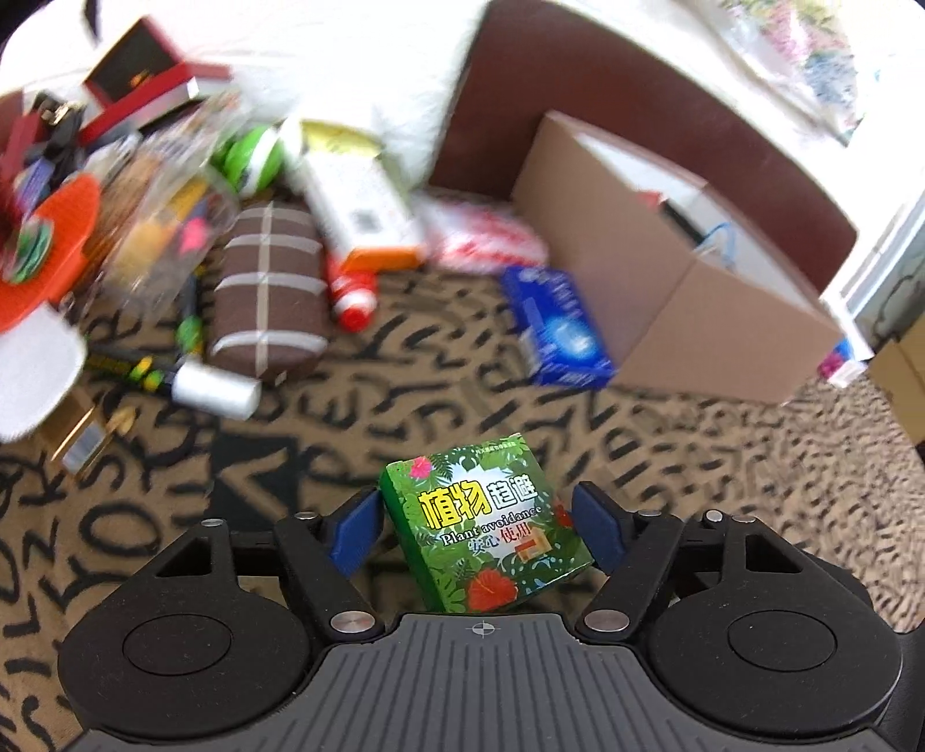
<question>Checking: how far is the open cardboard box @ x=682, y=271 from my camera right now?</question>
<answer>As far as I can tell, the open cardboard box @ x=682, y=271 is 23.1 centimetres from the camera.</answer>
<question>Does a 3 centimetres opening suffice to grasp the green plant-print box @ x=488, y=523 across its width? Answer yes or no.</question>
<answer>No</answer>
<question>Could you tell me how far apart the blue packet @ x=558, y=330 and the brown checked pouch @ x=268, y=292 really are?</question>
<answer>The brown checked pouch @ x=268, y=292 lies at a distance from the blue packet @ x=558, y=330 of about 18.8 centimetres.</answer>
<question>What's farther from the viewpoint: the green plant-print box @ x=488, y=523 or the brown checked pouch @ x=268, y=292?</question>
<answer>Measured from the camera, the farther of the green plant-print box @ x=488, y=523 and the brown checked pouch @ x=268, y=292 is the brown checked pouch.</answer>
